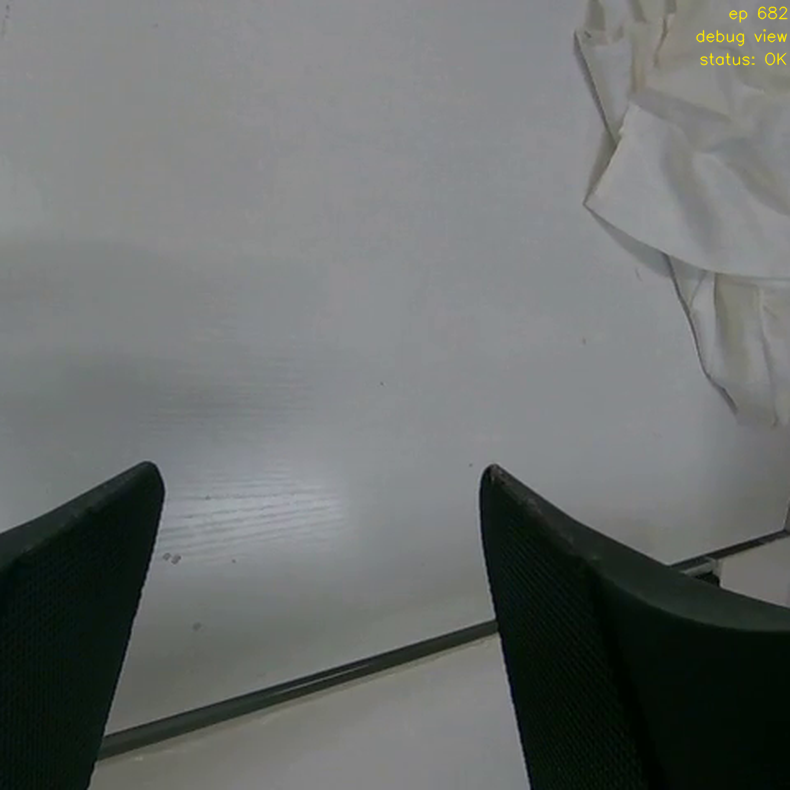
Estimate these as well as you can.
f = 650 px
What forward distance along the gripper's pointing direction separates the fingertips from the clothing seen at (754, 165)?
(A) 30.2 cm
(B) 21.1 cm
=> (A) 30.2 cm
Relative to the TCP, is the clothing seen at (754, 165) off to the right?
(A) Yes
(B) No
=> (A) Yes
